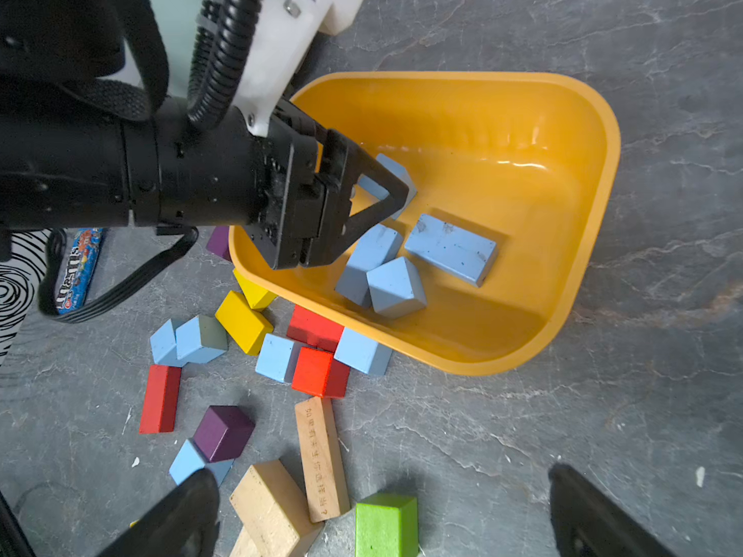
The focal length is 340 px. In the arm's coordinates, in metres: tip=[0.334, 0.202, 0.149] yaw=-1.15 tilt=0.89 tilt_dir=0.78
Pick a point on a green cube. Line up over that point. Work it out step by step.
Green cube: at (387, 530)
Spot straight below the gripper: (472, 450)
Offset right in the image ~ -0.046 m
Offset up in the image ~ -0.040 m
Image right, in the arm's axes = (cos(yaw), sin(yaw)) = (cos(-1.15), sin(-1.15)) = (0.408, -0.913)
Image up, in the arm's axes = (-sin(yaw), cos(yaw)) = (0.913, 0.408)
Move = offset right * image right + offset up * image up = -0.046 * (0.408, -0.913) + (-0.040) * (0.913, 0.408) = (-0.055, 0.026) m
Goal = tip + move = (0.334, 0.202) + (-0.055, 0.026) = (0.279, 0.228) m
Length of the move = sqrt((-0.055)**2 + 0.026**2) = 0.061 m
Lined up before the move (within 0.02 m)? 0.061 >= 0.02, so no
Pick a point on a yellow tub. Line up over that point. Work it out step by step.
Yellow tub: at (506, 144)
Spot straight below the gripper: (472, 450)
Offset right in the image ~ 0.043 m
Offset up in the image ~ 0.188 m
Image right, in the arm's axes = (cos(yaw), sin(yaw)) = (cos(-1.15), sin(-1.15)) = (0.408, -0.913)
Image up, in the arm's axes = (-sin(yaw), cos(yaw)) = (0.913, 0.408)
Move = offset right * image right + offset up * image up = 0.043 * (0.408, -0.913) + 0.188 * (0.913, 0.408) = (0.189, 0.037) m
Goal = tip + move = (0.334, 0.202) + (0.189, 0.037) = (0.523, 0.239) m
Length of the move = sqrt(0.189**2 + 0.037**2) = 0.193 m
Lined up before the move (within 0.02 m)? 0.193 >= 0.02, so no
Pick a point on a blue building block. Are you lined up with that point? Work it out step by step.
Blue building block: at (441, 244)
Spot straight below the gripper: (472, 450)
Offset right in the image ~ -0.008 m
Offset up in the image ~ 0.125 m
Image right, in the arm's axes = (cos(yaw), sin(yaw)) = (cos(-1.15), sin(-1.15)) = (0.408, -0.913)
Image up, in the arm's axes = (-sin(yaw), cos(yaw)) = (0.913, 0.408)
Move = offset right * image right + offset up * image up = -0.008 * (0.408, -0.913) + 0.125 * (0.913, 0.408) = (0.111, 0.058) m
Goal = tip + move = (0.334, 0.202) + (0.111, 0.058) = (0.445, 0.260) m
Length of the move = sqrt(0.111**2 + 0.058**2) = 0.125 m
Lined up (within 0.02 m)? 0.125 >= 0.02, so no
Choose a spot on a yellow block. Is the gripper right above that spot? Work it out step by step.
Yellow block: at (248, 326)
Spot straight below the gripper: (472, 450)
Offset right in the image ~ -0.187 m
Offset up in the image ~ 0.088 m
Image right, in the arm's axes = (cos(yaw), sin(yaw)) = (cos(-1.15), sin(-1.15)) = (0.408, -0.913)
Image up, in the arm's axes = (-sin(yaw), cos(yaw)) = (0.913, 0.408)
Move = offset right * image right + offset up * image up = -0.187 * (0.408, -0.913) + 0.088 * (0.913, 0.408) = (0.004, 0.207) m
Goal = tip + move = (0.334, 0.202) + (0.004, 0.207) = (0.338, 0.409) m
Length of the move = sqrt(0.004**2 + 0.207**2) = 0.207 m
Lined up (within 0.02 m)? 0.207 >= 0.02, so no
